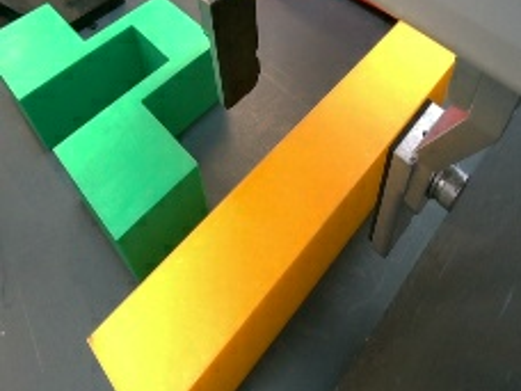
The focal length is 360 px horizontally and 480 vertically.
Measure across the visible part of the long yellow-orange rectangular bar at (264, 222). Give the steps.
Real size ≈ 5.2 cm
Opposite edges: (230, 196), (326, 269)
Size in the image = sqrt((326 - 230)^2 + (269 - 196)^2) = 121 px
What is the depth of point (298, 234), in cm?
14.2
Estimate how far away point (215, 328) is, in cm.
12.5
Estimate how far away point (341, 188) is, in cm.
15.2
